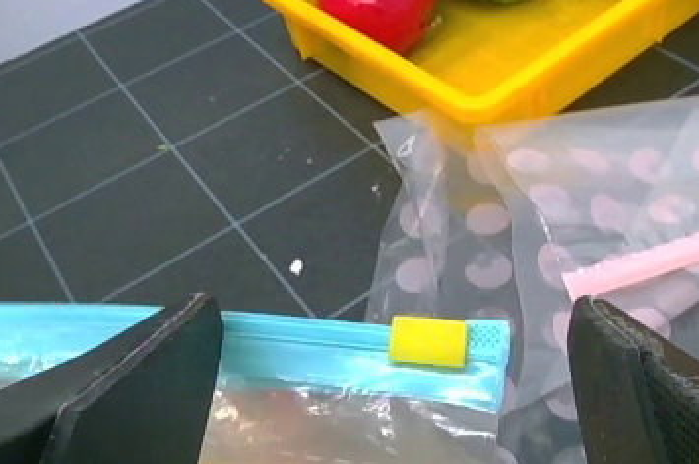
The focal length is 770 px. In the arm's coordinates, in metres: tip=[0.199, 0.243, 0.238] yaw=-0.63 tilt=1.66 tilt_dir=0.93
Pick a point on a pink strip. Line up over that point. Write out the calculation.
Pink strip: pixel (613, 274)
Spot straight below the gripper: (393, 336)
Error right in the image ≈ 0.085 m
Error up in the image ≈ 0.175 m
Image right, in the arm's axes = (cos(yaw), sin(yaw)) = (cos(-0.63), sin(-0.63)) = (0.808, -0.589)
Image up, in the arm's axes = (-sin(yaw), cos(yaw)) = (0.589, 0.808)
Move = error right * image right + error up * image up = 0.085 * (0.808, -0.589) + 0.175 * (0.589, 0.808) = (0.172, 0.091) m
Target = tip + move = (0.199, 0.243) + (0.172, 0.091) = (0.371, 0.334) m
Length of the move = sqrt(0.172^2 + 0.091^2) = 0.195 m
Lined up before moving (within 0.02 m)? 0.195 >= 0.02, so no
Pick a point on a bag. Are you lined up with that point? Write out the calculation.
Bag: pixel (347, 455)
Spot straight below the gripper: (393, 336)
Error right in the image ≈ -0.014 m
Error up in the image ≈ -0.010 m
Image right, in the arm's axes = (cos(yaw), sin(yaw)) = (cos(-0.63), sin(-0.63)) = (0.808, -0.589)
Image up, in the arm's axes = (-sin(yaw), cos(yaw)) = (0.589, 0.808)
Move = error right * image right + error up * image up = -0.014 * (0.808, -0.589) + (-0.010) * (0.589, 0.808) = (-0.017, 0.000) m
Target = tip + move = (0.199, 0.243) + (-0.017, 0.000) = (0.182, 0.243) m
Length of the move = sqrt((-0.017)^2 + 0.000^2) = 0.017 m
Lined up (within 0.02 m)? 0.017 < 0.02, so yes
